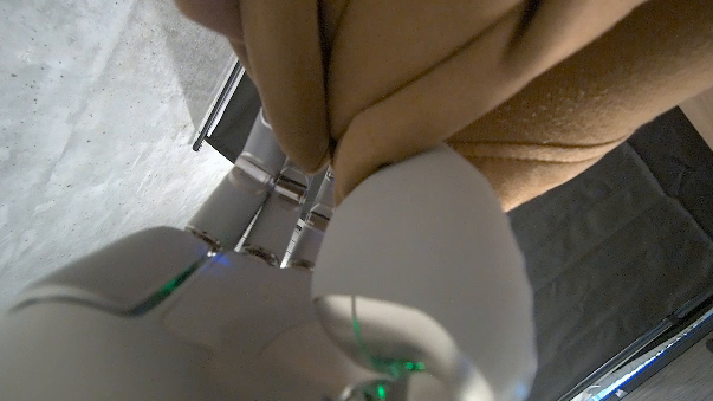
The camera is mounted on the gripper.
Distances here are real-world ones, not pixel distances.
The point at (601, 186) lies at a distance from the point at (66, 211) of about 54.6 inches.
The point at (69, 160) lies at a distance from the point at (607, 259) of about 57.6 inches.
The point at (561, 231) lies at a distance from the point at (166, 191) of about 53.4 inches.
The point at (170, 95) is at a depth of 23.5 inches.
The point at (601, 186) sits 32.3 inches from the camera.
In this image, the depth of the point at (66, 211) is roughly 21.0 inches.
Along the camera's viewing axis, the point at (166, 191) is 36.3 inches out.
